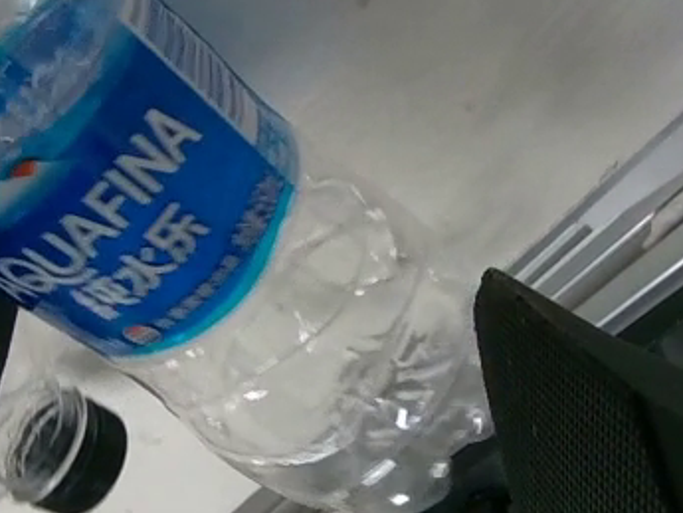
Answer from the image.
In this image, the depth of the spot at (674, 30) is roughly 166 mm.
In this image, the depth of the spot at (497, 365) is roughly 140 mm.
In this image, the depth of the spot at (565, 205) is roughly 206 mm.
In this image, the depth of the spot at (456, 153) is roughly 187 mm.
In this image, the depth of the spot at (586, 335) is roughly 112 mm.
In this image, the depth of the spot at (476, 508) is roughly 348 mm.
